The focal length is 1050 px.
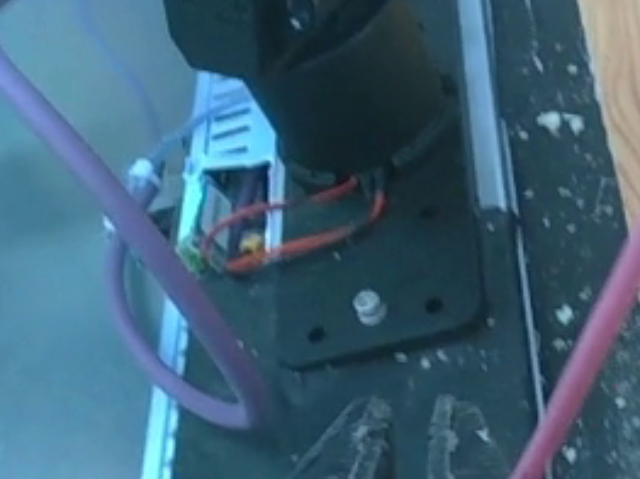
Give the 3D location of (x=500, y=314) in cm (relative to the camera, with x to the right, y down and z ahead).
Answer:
(5.7, 2.4, 32.2)

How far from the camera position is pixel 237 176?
0.419m

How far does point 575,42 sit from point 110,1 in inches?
9.97

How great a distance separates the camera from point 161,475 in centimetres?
33.6

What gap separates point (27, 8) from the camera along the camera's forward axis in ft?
1.896

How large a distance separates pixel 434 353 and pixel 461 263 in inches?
1.22

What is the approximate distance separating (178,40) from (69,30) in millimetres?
230

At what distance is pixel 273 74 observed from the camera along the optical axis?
1.077 ft

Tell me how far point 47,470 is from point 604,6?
265mm

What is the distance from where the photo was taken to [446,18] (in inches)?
16.55

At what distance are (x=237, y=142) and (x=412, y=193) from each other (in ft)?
0.330

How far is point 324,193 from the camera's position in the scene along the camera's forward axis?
14.76 inches

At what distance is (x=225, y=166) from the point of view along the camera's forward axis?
1.394 ft

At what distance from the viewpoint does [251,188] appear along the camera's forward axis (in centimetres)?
40.9

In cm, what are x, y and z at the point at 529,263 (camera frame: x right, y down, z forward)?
(7.1, 0.8, 34.8)

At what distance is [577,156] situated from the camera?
36.6cm

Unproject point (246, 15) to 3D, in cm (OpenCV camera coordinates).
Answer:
(-1.9, -6.2, 30.0)
